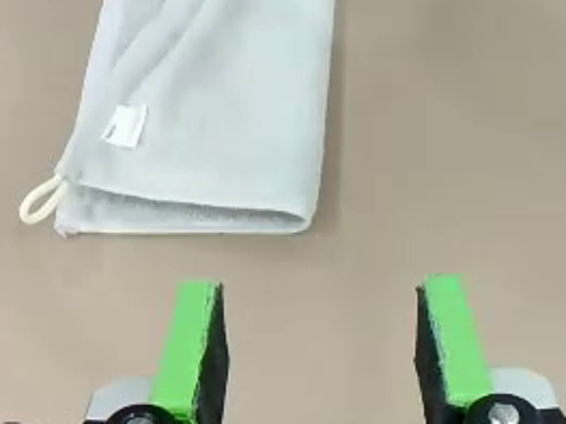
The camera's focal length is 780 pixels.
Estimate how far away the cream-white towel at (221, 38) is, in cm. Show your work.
Physical span ≈ 17.5 cm
Edge pixels: (96, 30), (332, 46)
Apparent span = √((332 − 96)² + (46 − 30)²) = 237 px
Distance = focal length × physical span ÷ apparent span = 780 × 17.5 ÷ 237 = 57.6 cm
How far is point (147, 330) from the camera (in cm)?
43.4
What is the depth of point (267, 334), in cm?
43.2
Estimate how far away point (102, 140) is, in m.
0.51
